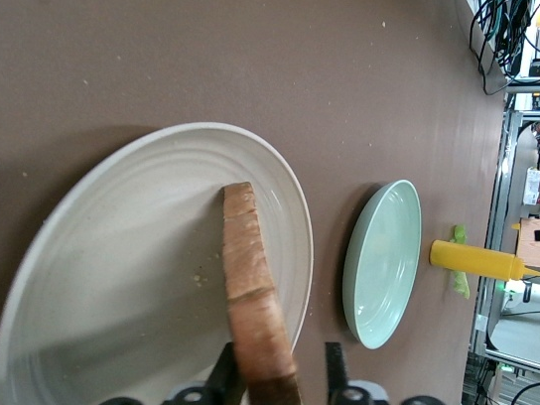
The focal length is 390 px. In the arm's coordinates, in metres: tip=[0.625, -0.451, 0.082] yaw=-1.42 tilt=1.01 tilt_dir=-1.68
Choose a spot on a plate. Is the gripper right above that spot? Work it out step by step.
Plate: at (116, 274)
Spot straight below the gripper: (158, 310)
Gap right in the image ≈ -0.020 m
Gap up in the image ≈ 0.029 m
Image right, in the arm's axes = (cos(yaw), sin(yaw)) = (cos(-1.42), sin(-1.42)) = (0.150, -0.989)
Image up, in the arm's axes = (-sin(yaw), cos(yaw)) = (0.989, 0.150)
Move = gap right * image right + gap up * image up = -0.020 * (0.150, -0.989) + 0.029 * (0.989, 0.150) = (0.026, 0.024) m
Target = tip + move = (0.625, -0.451) + (0.026, 0.024) = (0.651, -0.427) m
Distance to move = sqrt(0.026^2 + 0.024^2) = 0.035 m
Lined up (within 0.02 m)? 0.035 >= 0.02, so no
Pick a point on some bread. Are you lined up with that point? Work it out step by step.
Bread: at (260, 324)
Spot straight below the gripper: (158, 310)
Gap right in the image ≈ -0.011 m, ignoring height (the point only appears right of the landing spot because of the viewpoint)
Gap up in the image ≈ 0.025 m, ignoring height (the point only appears below the landing spot because of the viewpoint)
Image right, in the arm's axes = (cos(yaw), sin(yaw)) = (cos(-1.42), sin(-1.42)) = (0.150, -0.989)
Image up, in the arm's axes = (-sin(yaw), cos(yaw)) = (0.989, 0.150)
Move = gap right * image right + gap up * image up = -0.011 * (0.150, -0.989) + 0.025 * (0.989, 0.150) = (0.023, 0.015) m
Target = tip + move = (0.625, -0.451) + (0.023, 0.015) = (0.648, -0.436) m
Distance to move = sqrt(0.023^2 + 0.015^2) = 0.027 m
Lined up (within 0.02 m)? 0.027 >= 0.02, so no
